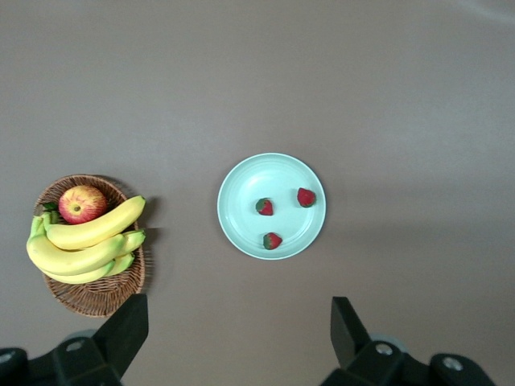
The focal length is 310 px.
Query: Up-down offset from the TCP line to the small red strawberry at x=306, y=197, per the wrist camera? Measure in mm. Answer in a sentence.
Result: The small red strawberry at x=306, y=197 is 25 millimeters up.
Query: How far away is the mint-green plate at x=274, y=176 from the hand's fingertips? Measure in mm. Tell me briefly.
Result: 436 millimeters in a straight line.
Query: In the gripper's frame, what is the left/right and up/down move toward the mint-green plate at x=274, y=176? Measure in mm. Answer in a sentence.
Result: Go 37 millimeters right and 62 millimeters up.
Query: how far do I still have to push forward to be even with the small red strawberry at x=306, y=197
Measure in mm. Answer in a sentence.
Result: I'd say 404 millimeters.
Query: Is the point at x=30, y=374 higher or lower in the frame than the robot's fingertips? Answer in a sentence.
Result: In the frame, the point at x=30, y=374 appears lower than the robot's fingertips.
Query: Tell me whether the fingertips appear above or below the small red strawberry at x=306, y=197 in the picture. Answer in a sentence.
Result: In the picture, the fingertips are below the small red strawberry at x=306, y=197.
